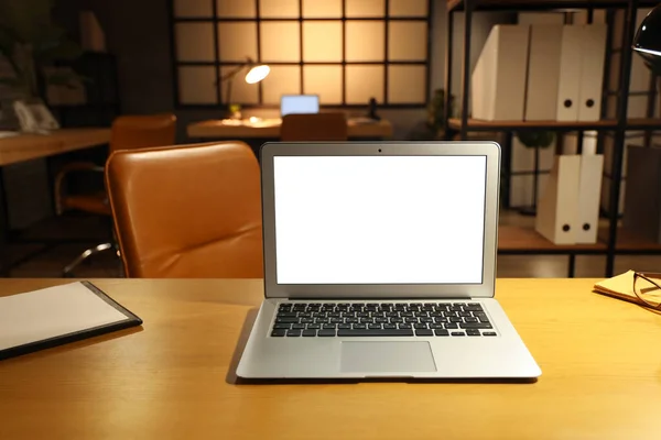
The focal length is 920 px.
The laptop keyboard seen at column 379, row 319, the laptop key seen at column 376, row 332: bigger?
The laptop keyboard
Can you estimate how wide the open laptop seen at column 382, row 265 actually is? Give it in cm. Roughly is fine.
Around 30 cm
